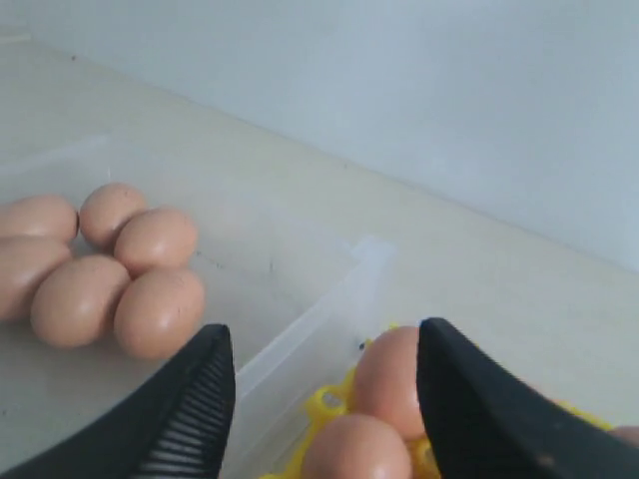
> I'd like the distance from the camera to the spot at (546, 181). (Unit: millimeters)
It's roughly 429 millimeters from the lens.
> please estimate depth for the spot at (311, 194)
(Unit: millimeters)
Around 465 millimeters.
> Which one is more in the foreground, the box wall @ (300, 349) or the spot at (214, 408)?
Looks like the spot at (214, 408).
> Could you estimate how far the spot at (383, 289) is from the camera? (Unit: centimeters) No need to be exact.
That's 36 centimeters.
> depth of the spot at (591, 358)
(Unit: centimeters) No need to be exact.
Roughly 33 centimeters from the viewpoint.
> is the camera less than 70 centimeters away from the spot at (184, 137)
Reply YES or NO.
YES.
